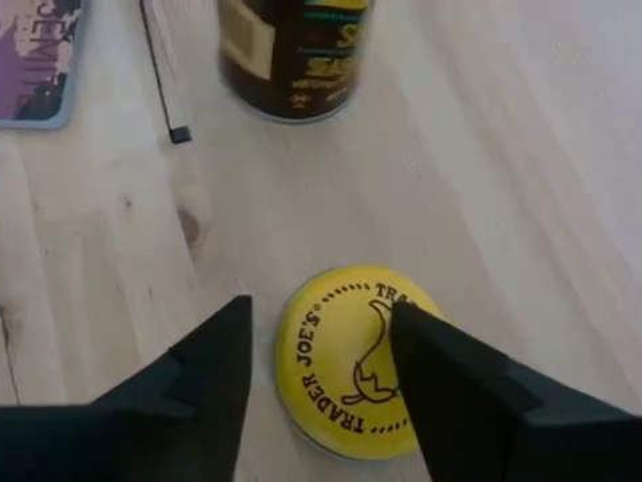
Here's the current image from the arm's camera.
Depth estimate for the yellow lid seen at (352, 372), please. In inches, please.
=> Close to 4.5 inches.
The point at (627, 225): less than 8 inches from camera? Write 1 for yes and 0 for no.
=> 0
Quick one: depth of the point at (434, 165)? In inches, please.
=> About 12.6 inches.
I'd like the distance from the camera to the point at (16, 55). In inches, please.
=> Close to 11.1 inches.
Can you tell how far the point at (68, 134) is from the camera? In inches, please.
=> I'd estimate 10.9 inches.
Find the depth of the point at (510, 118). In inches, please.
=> The camera is 13.6 inches from the point at (510, 118).
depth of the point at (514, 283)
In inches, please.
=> 11.9 inches from the camera.
